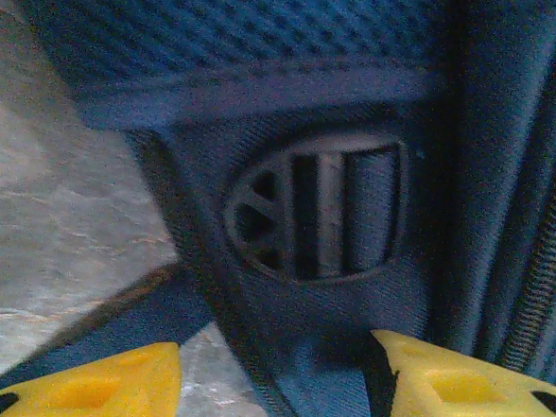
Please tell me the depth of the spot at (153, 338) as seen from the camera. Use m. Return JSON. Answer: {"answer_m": 0.130}
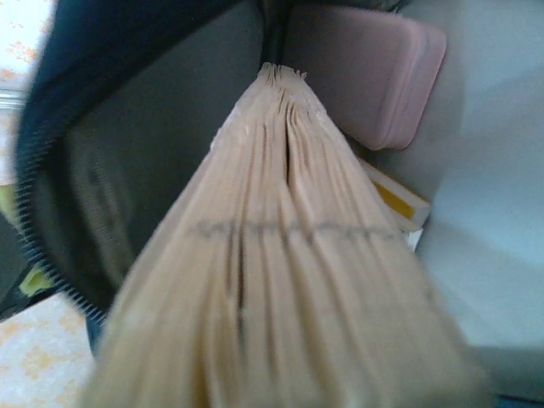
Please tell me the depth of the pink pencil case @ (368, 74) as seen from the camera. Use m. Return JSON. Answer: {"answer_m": 0.212}
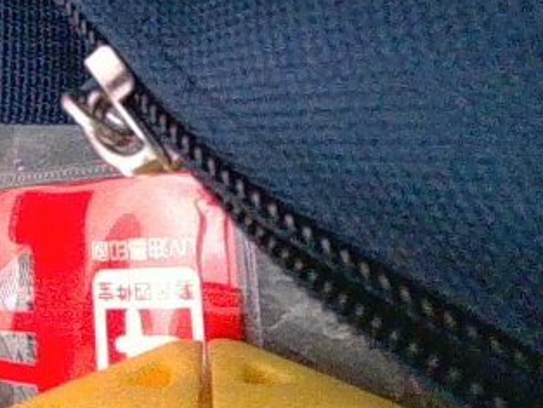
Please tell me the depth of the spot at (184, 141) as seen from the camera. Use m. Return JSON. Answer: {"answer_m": 0.064}
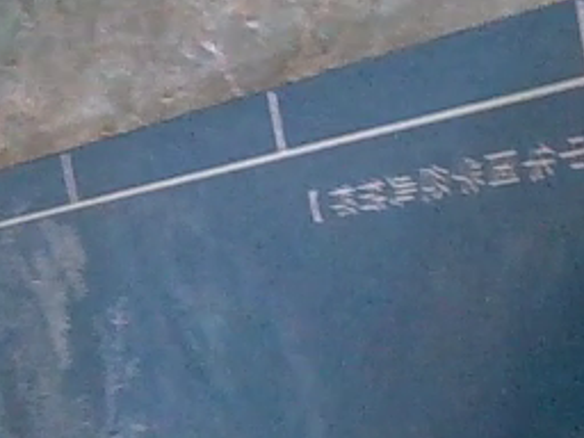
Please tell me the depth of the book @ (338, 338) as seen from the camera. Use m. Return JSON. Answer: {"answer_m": 0.135}
